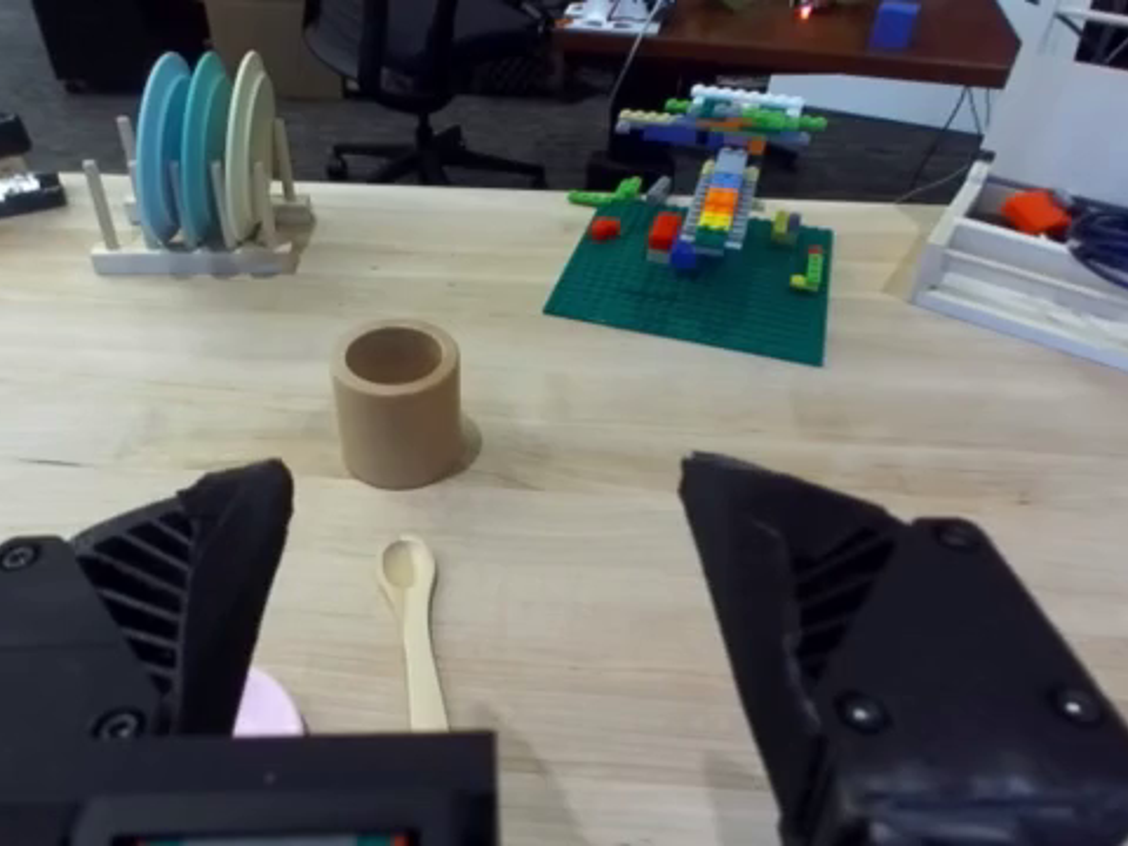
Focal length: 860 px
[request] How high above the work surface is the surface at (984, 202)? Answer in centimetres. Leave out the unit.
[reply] 3.0
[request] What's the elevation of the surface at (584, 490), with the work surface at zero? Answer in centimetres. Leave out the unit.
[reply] 0.0
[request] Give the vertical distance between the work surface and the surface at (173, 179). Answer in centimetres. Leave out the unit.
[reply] 6.7
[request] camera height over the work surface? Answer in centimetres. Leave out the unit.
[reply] 28.8
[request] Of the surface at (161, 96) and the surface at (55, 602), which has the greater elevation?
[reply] surface at (55, 602)
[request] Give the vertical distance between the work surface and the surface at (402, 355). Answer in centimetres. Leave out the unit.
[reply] 4.4
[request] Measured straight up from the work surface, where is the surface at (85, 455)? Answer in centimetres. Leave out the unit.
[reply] 0.0
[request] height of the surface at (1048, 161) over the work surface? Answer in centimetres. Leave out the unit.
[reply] 6.1
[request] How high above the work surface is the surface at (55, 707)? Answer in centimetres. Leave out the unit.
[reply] 20.7
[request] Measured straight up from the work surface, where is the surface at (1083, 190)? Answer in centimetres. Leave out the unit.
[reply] 4.9
